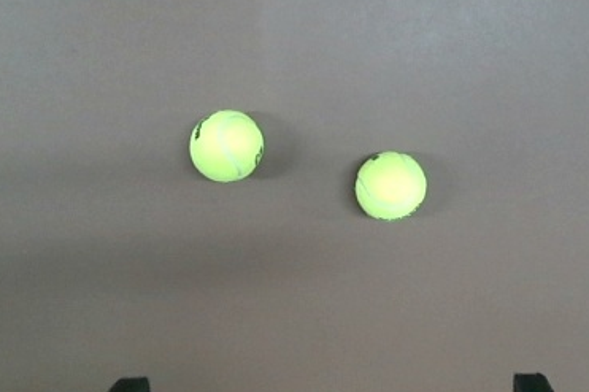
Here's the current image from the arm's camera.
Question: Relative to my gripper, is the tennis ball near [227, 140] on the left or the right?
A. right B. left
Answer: B. left

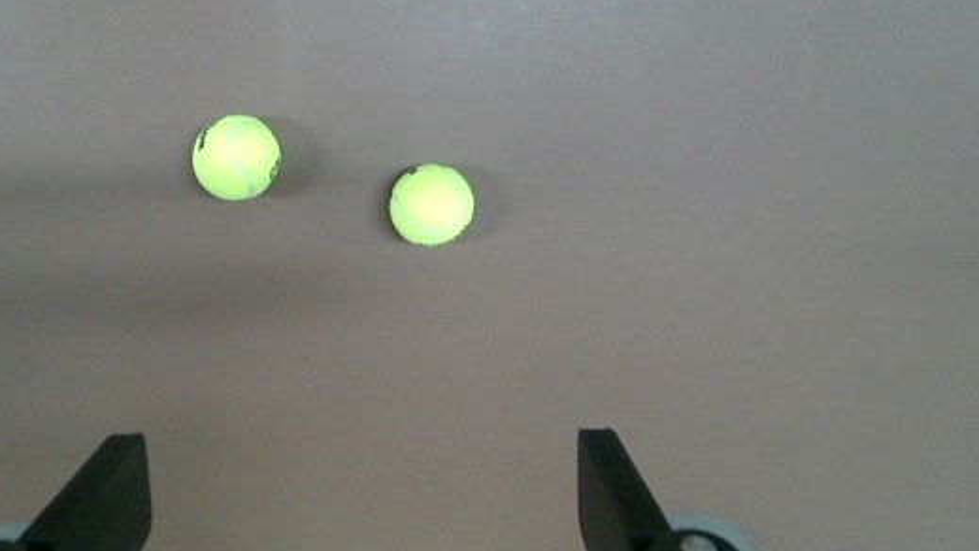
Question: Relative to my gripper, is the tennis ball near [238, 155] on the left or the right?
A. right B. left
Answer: B. left

